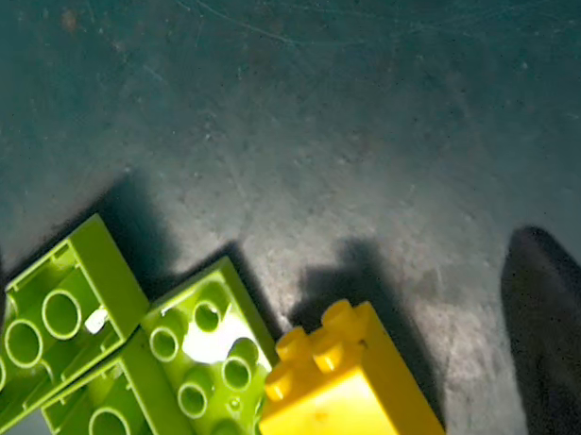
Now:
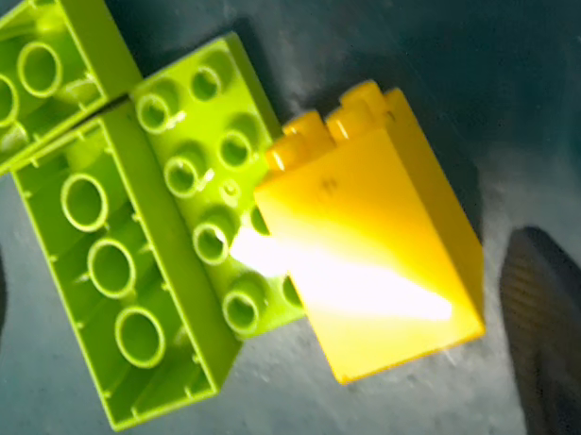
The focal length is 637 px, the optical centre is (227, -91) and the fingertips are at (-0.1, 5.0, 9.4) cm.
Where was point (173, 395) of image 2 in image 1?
out of view
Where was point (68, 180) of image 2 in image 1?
[93, 414]
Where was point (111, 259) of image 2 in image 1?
out of view
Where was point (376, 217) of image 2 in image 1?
out of view
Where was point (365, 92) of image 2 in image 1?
[341, 315]
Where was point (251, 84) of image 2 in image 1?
[246, 309]
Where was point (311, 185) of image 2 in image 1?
[306, 417]
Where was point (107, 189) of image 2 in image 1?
[128, 418]
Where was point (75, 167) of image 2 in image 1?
[98, 400]
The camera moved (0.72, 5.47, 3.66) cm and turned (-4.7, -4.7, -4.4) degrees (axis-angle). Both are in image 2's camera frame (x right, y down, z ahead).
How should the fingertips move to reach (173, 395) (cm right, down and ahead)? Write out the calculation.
In image 1: out of view, so can't triangulate
Estimated depth ≈ 15.1 cm
Right of the camera ≈ -1.3 cm
Down from the camera ≈ 10.8 cm
From the fingertips = (right, down, depth) - fingertips = (-1.3, 10.8, 15.1) - (-0.1, 5.0, 9.4) = (-1.2, 5.8, 5.7) cm
Is that point where the fingertips would close? no
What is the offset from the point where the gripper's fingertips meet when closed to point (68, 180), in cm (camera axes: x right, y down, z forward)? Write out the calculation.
In image 1: (93, 414)
Lens distortion: small, but non-square pixels can throw off triangulation
Estimated depth ≈ 16.0 cm
Right of the camera ≈ -4.0 cm
Down from the camera ≈ 6.4 cm
From the fingertips = (right, down, depth) - fingertips = (-4.0, 6.4, 16.0) - (-0.1, 5.0, 9.4) = (-3.9, 1.4, 6.6) cm
Is that point where the fingertips would close? no
